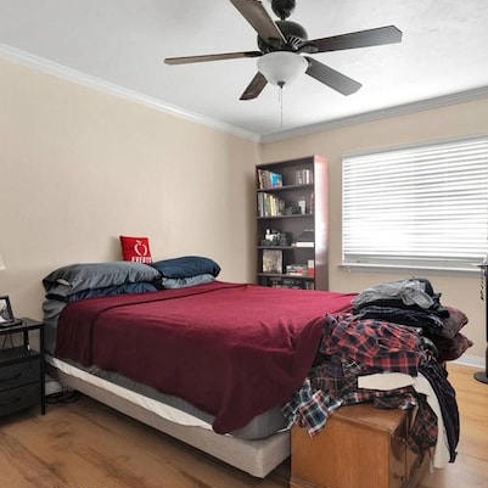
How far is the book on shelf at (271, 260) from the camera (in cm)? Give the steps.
Edge pixels: (272, 249), (272, 274)
Real span ≈ 30.8 cm
Apparent span = 274 − 249 = 25 px
Focal length ≈ 370 px
Distance = focal length × real span / apparent span = 370 × 30.8 / 25 = 455.8 cm
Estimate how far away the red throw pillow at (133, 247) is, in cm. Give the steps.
Edge pixels: (120, 249), (150, 249)
Real span ≈ 27.2 cm
Apparent span = 150 − 120 = 30 px
Distance = focal length × real span / apparent span = 370 × 27.2 / 30 = 335.5 cm
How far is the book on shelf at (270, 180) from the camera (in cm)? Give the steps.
Edge pixels: (258, 179), (283, 179)
Real span ≈ 30.4 cm
Apparent span = 283 − 258 = 25 px
Distance = focal length × real span / apparent span = 370 × 30.4 / 25 = 449.9 cm
